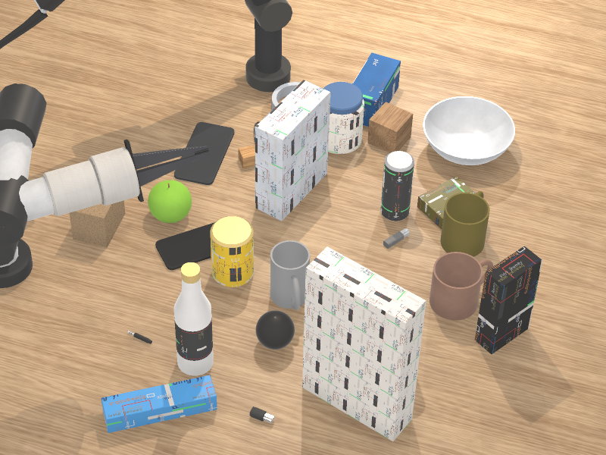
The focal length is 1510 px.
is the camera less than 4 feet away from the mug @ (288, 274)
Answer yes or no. no
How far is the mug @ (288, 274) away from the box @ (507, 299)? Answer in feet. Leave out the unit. 1.2
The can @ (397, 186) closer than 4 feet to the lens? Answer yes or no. no
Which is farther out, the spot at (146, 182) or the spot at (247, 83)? spot at (247, 83)
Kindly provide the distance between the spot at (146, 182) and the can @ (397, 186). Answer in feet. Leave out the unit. 1.7
